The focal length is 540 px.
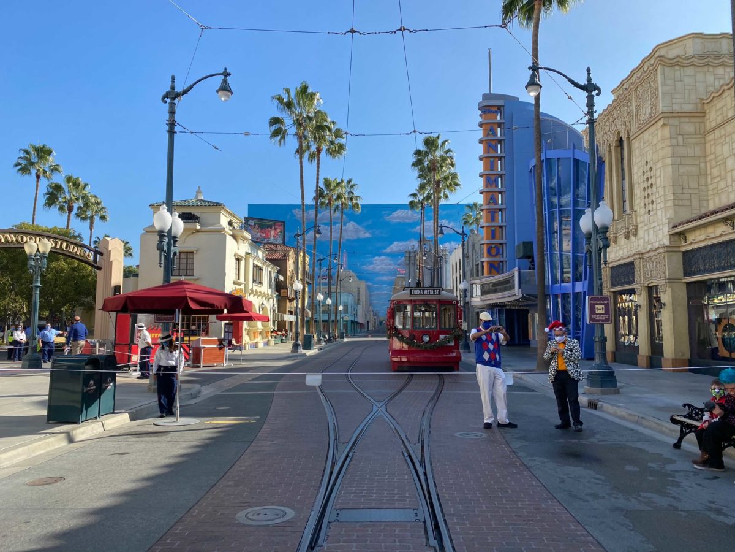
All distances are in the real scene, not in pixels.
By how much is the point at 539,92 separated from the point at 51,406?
49.4 ft

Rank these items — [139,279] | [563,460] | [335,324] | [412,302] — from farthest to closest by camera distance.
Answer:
[335,324] → [139,279] → [412,302] → [563,460]

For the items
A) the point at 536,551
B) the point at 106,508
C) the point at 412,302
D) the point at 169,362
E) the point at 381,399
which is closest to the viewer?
the point at 536,551

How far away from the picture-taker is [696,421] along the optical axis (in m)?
7.47

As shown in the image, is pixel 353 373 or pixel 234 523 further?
pixel 353 373

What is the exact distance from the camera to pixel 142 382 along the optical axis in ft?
53.6

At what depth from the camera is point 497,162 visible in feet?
145

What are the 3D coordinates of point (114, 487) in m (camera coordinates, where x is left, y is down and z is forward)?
(2.82, 2.36, 6.04)

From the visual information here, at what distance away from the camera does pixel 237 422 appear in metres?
10.0

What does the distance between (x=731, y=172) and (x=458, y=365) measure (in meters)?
10.9

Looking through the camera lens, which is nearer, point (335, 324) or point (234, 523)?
point (234, 523)

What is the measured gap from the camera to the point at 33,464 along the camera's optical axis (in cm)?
707

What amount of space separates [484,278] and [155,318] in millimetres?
22169

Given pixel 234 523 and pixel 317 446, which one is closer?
pixel 234 523

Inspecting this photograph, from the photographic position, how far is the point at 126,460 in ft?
23.8

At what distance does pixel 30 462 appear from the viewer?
7152mm

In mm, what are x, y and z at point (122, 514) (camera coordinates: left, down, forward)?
(2328, 2264, 5152)

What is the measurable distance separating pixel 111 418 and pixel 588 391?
10.7 meters

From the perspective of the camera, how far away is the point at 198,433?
898 cm

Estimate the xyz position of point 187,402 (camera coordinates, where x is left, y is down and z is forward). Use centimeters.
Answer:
(425, 299, 1281)

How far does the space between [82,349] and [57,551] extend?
59.4 ft

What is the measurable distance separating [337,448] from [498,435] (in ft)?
8.95

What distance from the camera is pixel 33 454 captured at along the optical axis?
750 cm
